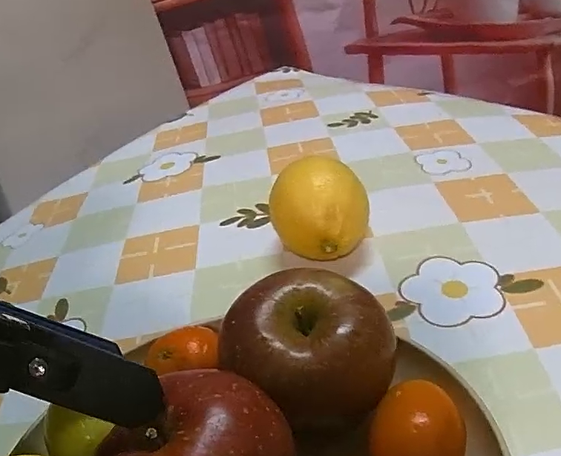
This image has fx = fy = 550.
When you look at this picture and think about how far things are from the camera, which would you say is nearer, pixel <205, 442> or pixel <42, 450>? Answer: Pixel <205, 442>
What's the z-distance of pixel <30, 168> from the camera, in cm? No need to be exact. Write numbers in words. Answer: One hundred twenty-nine centimetres
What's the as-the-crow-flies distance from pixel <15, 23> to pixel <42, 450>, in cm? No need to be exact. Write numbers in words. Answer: One hundred eighteen centimetres
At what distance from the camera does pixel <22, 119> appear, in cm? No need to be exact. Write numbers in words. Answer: One hundred twenty-two centimetres
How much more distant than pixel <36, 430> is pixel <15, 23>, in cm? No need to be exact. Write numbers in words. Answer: Ninety centimetres
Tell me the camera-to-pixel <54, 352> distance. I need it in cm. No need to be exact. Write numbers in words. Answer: Thirteen centimetres
